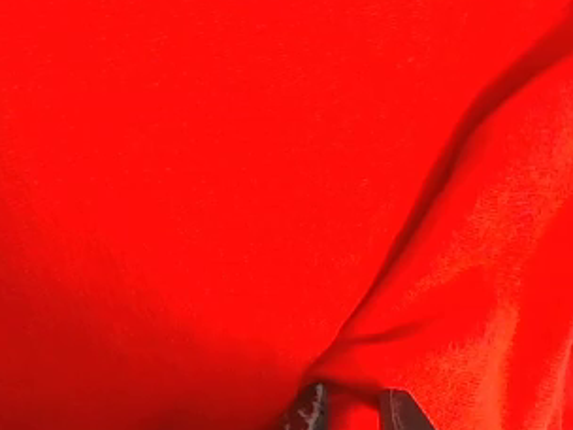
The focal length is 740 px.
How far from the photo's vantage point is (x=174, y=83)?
119mm

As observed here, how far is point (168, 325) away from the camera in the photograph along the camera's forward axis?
11.9 centimetres

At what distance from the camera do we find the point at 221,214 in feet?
0.415

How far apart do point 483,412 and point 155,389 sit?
3.82 inches

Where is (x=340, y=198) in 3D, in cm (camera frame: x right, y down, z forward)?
(1.1, -0.3, 14.7)

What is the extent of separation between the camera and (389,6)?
155 millimetres

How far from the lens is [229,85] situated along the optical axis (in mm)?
127

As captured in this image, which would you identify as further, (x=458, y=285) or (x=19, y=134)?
(x=458, y=285)

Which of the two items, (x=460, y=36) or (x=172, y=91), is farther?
(x=460, y=36)

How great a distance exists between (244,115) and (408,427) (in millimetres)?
58

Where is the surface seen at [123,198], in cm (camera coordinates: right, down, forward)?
(-2.4, -0.2, 11.3)

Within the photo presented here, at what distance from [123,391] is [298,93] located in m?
0.061

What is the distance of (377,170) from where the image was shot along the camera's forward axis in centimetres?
15.6

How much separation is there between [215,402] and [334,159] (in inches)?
2.03

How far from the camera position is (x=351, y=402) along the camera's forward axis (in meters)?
0.147

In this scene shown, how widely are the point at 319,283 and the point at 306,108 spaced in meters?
0.033

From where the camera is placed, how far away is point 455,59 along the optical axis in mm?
175

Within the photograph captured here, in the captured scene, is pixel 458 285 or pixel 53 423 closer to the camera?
pixel 53 423

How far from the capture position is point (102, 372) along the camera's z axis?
11.0 cm

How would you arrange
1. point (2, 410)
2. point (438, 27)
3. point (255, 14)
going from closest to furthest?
point (2, 410) < point (255, 14) < point (438, 27)

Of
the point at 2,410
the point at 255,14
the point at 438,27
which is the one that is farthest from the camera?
the point at 438,27

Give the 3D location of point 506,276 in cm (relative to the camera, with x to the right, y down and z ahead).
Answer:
(5.7, 1.6, 18.6)
